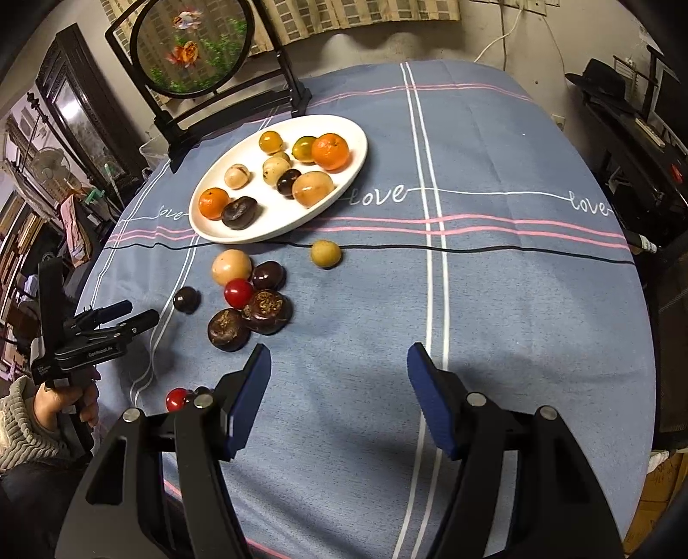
Relative to the camera, the lone dark fruit seen at (186, 299) sits at a depth of 26.6 centimetres.
The small yellow-green fruit seen at (326, 253) measures 3.0 centimetres across.
Measured from the camera, the small yellow-green fruit seen at (326, 253) is 23.7 centimetres away.
From the tan round fruit seen at (231, 267) to the red tomato seen at (238, 293) it is 3.4 centimetres.
